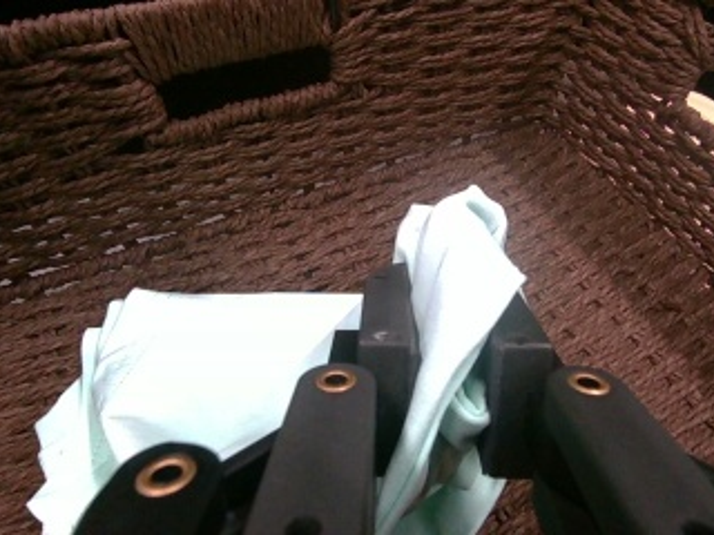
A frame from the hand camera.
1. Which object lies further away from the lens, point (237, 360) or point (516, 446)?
Point (237, 360)
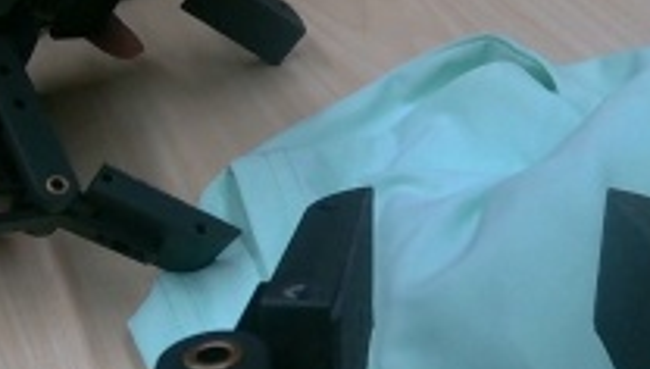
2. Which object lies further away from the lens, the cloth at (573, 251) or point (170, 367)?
The cloth at (573, 251)
